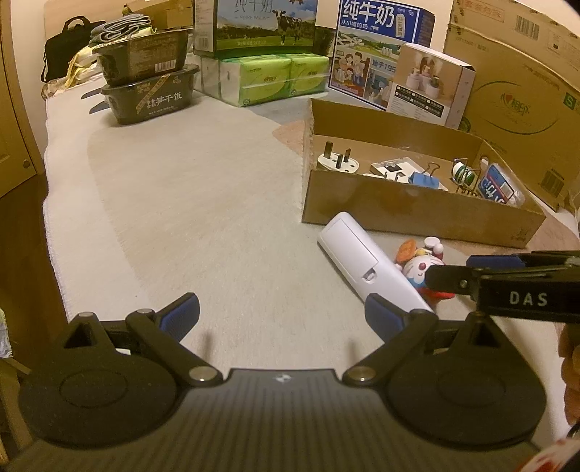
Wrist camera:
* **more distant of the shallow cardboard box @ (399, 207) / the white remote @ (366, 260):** The shallow cardboard box.
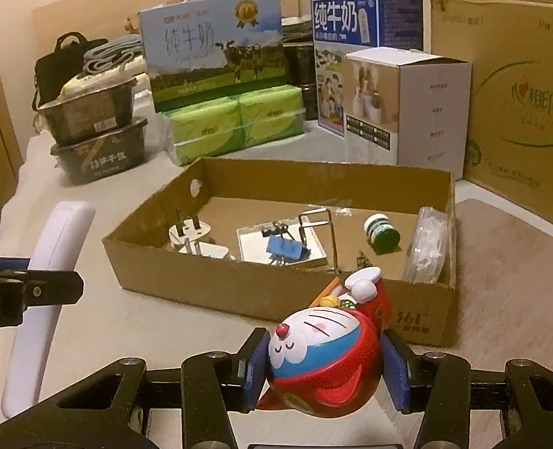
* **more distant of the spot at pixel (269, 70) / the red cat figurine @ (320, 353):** The spot at pixel (269, 70).
